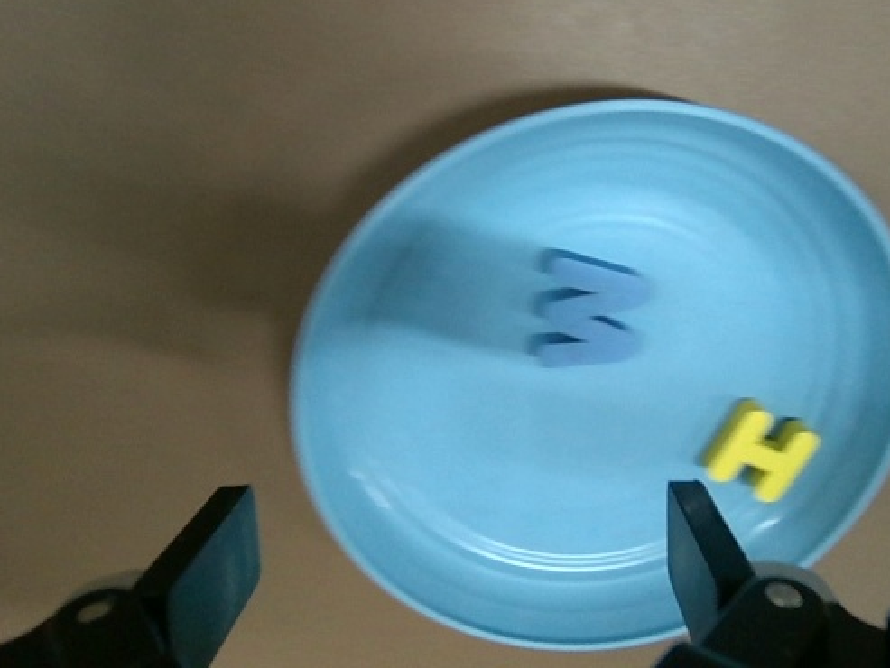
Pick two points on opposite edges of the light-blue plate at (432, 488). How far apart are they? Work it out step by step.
Actual span ~ 19.5 cm
Edges: (324, 519), (883, 224)
Span in pixels = sqrt((883 - 324)**2 + (519 - 224)**2) = 632 px
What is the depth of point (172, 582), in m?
0.113
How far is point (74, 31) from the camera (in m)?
0.192
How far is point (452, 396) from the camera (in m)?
0.233
